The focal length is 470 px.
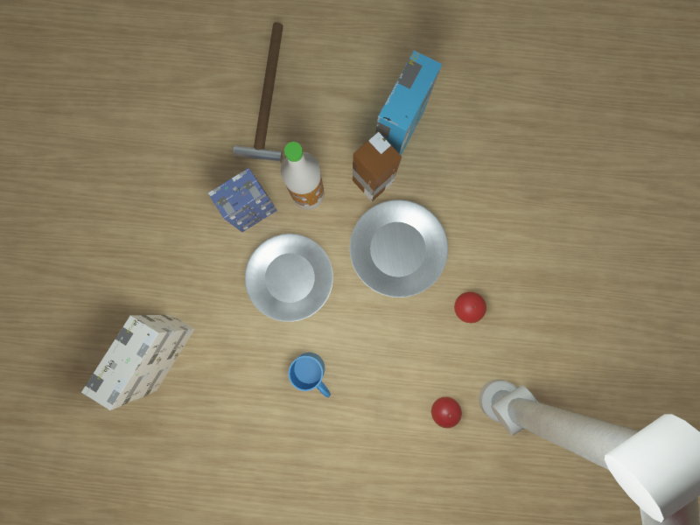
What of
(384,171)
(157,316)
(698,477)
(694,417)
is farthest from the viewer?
(694,417)

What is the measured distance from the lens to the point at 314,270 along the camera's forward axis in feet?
3.55

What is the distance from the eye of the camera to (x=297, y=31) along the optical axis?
114.5 centimetres

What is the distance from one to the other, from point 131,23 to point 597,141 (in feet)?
3.78

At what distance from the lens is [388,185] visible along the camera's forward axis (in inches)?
42.68

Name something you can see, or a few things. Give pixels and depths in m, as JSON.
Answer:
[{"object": "box", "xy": [408, 101], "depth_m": 0.896}, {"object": "bottle", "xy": [302, 177], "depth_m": 0.885}]

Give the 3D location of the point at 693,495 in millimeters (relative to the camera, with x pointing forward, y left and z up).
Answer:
(428, -311, -211)

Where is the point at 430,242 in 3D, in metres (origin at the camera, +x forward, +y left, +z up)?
(1.085, -0.185, 0.045)

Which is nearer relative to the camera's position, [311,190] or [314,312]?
[311,190]

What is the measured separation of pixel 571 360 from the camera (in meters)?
1.07

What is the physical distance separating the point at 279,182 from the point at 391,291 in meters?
0.36

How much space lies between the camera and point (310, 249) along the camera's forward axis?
1078 millimetres

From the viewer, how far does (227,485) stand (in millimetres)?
1037

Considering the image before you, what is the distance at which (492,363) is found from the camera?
1066mm

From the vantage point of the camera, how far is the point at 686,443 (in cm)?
43.4

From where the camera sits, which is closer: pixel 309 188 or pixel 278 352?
pixel 309 188

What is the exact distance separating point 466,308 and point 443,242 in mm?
159

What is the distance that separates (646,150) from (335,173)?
0.73 m
